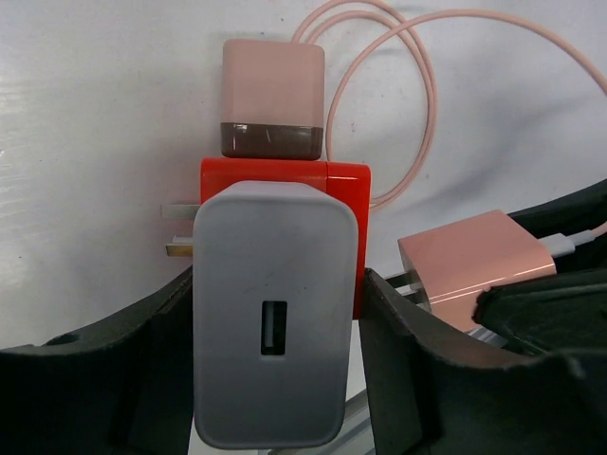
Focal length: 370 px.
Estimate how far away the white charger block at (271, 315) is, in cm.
7.7
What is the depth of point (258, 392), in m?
0.078
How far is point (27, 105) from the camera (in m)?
0.137
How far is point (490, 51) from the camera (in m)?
0.275
